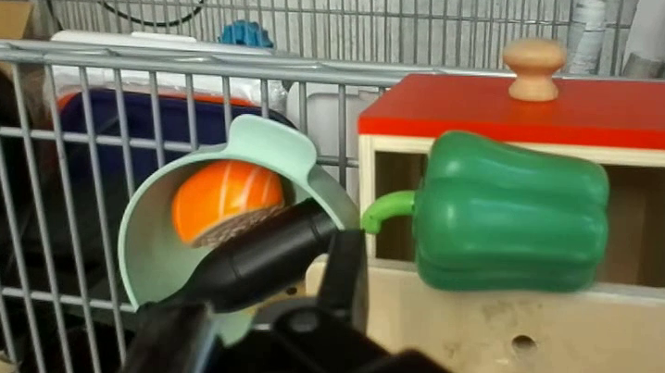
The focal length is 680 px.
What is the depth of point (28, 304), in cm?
40.7
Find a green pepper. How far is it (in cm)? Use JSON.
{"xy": [505, 205], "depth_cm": 19.0}
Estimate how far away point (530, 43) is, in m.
0.24
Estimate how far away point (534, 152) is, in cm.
20.1
